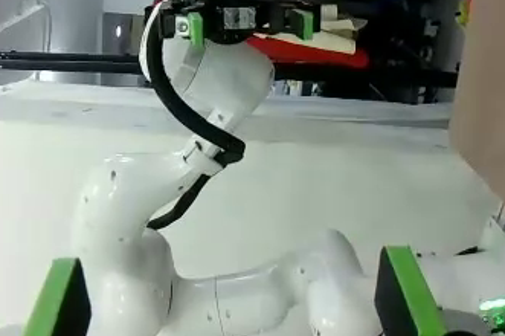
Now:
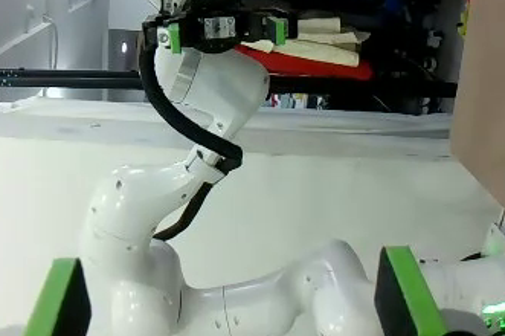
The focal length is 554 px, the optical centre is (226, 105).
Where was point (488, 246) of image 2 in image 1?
[485, 240]
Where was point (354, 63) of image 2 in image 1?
[351, 50]
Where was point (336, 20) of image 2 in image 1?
[333, 7]
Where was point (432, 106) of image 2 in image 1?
[428, 95]
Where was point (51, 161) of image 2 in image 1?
[42, 145]
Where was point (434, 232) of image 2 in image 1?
[428, 223]
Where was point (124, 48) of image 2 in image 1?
[118, 31]
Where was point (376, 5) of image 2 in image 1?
out of view
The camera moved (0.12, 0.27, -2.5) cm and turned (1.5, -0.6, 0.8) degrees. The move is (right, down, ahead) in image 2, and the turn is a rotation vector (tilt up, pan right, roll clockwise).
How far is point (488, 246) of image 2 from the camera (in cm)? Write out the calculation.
Same point in image 1: (485, 240)
Lens distortion: too large to triangulate
Depth by eye: about 100.2 cm
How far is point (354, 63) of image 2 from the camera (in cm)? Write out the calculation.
Same point in image 1: (351, 50)
Lens distortion: small
Corrected for the turn = (351, 50) rotated by (-1.5, 0.6, -0.8) degrees = (356, 63)
Disparity in x = 356 - 354 = 2 px, too small to triangulate
Depth by eye: about 199.9 cm
